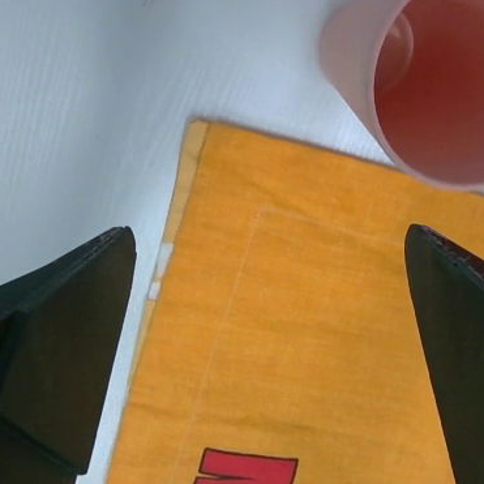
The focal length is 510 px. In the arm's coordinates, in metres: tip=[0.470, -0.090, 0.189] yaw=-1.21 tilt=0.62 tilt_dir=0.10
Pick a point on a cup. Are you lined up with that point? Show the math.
Cup: at (474, 69)
Spot straight below the gripper: (223, 132)
Offset right in the image ≈ 0.115 m
Offset up in the image ≈ 0.040 m
Image right, in the arm's axes = (cos(yaw), sin(yaw)) = (cos(-1.21), sin(-1.21)) = (0.353, -0.936)
Image up, in the arm's axes = (-sin(yaw), cos(yaw)) = (0.936, 0.353)
Move = offset right * image right + offset up * image up = 0.115 * (0.353, -0.936) + 0.040 * (0.936, 0.353) = (0.078, -0.094) m
Target = tip + move = (0.470, -0.090) + (0.078, -0.094) = (0.548, -0.184) m
Length of the move = sqrt(0.078^2 + (-0.094)^2) = 0.122 m
Lined up (within 0.02 m)? 0.122 >= 0.02, so no
